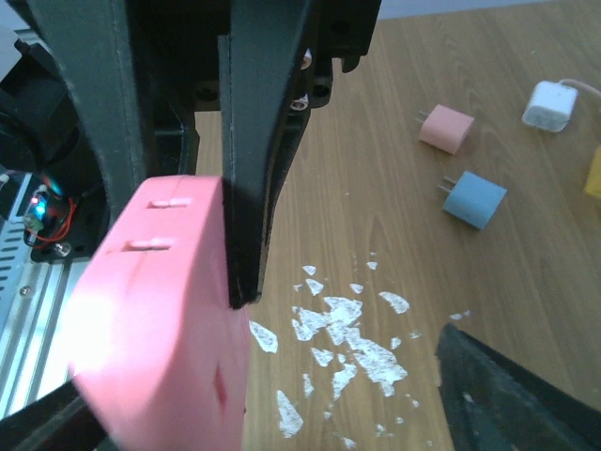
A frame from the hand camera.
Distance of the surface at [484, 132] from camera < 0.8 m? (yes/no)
yes
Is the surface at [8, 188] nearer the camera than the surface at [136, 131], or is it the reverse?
the surface at [136, 131]
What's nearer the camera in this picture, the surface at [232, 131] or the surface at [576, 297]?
the surface at [232, 131]
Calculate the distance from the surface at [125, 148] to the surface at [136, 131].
around 0.005 m
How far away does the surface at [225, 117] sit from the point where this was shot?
around 0.080 m
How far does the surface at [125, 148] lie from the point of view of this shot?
around 0.079 m
